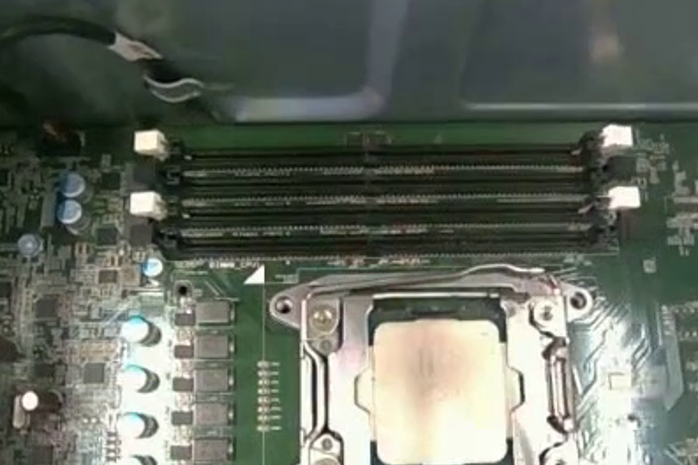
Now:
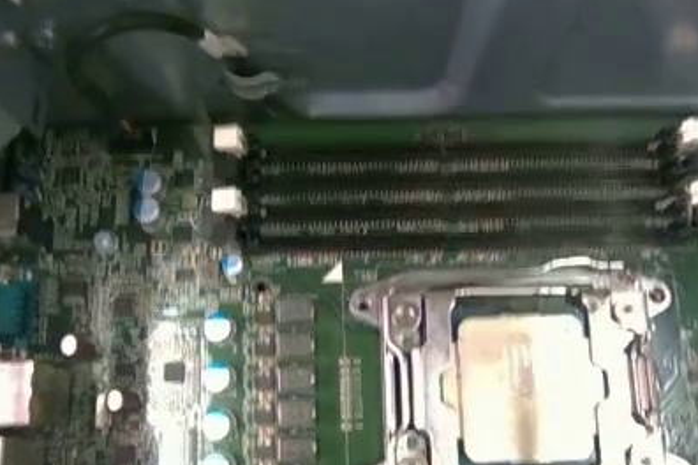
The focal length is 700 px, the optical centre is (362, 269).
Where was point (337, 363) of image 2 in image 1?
[256, 365]
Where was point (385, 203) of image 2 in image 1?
[308, 206]
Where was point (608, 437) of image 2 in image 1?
[523, 441]
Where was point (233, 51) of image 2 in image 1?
[147, 56]
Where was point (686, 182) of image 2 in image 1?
[607, 187]
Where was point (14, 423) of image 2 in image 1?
out of view
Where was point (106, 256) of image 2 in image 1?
[30, 257]
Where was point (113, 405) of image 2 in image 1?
[28, 406]
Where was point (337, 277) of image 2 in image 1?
[259, 280]
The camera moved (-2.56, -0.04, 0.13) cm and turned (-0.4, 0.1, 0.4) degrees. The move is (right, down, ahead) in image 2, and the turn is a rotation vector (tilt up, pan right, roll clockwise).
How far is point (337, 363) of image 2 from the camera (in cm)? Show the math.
In image 1: (256, 365)
Lens distortion: small
Without the rotation = (256, 365) rotated by (0.4, -0.1, -0.4) degrees = (256, 361)
Parallax in x = 256 - 337 = -81 px
Pixels from centre = 256 - 362 = -106 px
Depth = (focal length · move right - pixels from centre · move ahead) / parallax = (700 · (-2.56) - (-106) · 0.13) / (-81) = (-1792 - (-13.78)) / (-81) = -1778.22 / (-81) = 22.0 cm
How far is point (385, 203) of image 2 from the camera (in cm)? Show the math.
In image 1: (308, 206)
Lens distortion: small
Without the rotation = (308, 206) rotated by (0.4, -0.1, -0.4) degrees = (306, 201)
Parallax in x = 306 - 385 = -79 px
Pixels from centre = 306 - 362 = -56 px
Depth = (focal length · move right - pixels from centre · move ahead) / parallax = (700 · (-2.56) - (-56) · 0.13) / (-79) = (-1792 - (-7.28)) / (-79) = -1784.72 / (-79) = 22.6 cm
